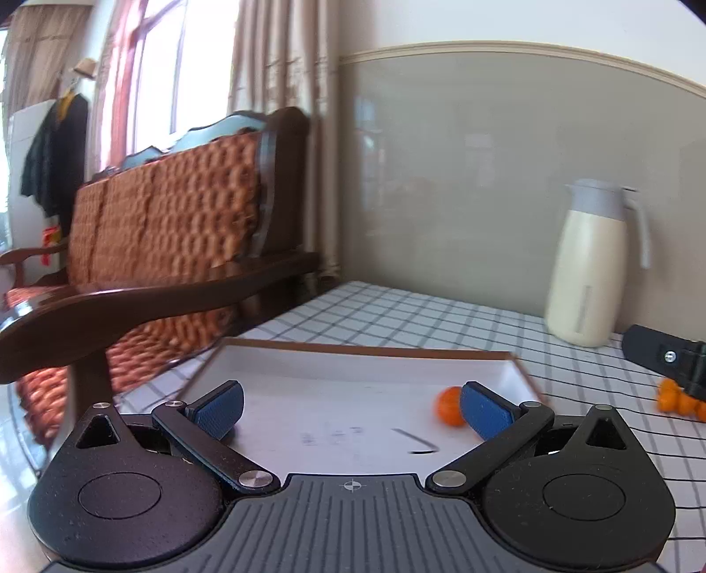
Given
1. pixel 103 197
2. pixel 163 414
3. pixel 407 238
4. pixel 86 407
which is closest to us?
pixel 163 414

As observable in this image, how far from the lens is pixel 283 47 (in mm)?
621

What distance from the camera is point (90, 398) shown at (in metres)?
0.327

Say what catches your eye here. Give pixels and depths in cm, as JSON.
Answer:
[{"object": "shallow white wood-rimmed tray", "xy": [370, 350], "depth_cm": 35.1}]

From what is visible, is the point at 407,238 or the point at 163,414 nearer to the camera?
the point at 163,414

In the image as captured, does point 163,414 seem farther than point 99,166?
No

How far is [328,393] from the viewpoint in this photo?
1.111ft

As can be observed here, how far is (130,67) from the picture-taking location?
1215 mm

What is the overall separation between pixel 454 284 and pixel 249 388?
1.603 feet

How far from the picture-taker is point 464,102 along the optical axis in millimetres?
554

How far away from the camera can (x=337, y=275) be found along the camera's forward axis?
30.88 inches

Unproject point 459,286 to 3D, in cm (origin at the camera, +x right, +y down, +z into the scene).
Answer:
(22.5, -3.5, 67.0)

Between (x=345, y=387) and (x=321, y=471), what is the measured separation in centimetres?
12.0

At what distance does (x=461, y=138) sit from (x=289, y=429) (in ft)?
1.999

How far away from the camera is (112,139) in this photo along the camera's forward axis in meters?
1.288

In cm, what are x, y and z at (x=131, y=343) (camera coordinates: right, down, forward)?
(-58.8, 10.6, 73.1)

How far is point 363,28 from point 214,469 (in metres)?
0.910

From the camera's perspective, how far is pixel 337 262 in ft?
2.564
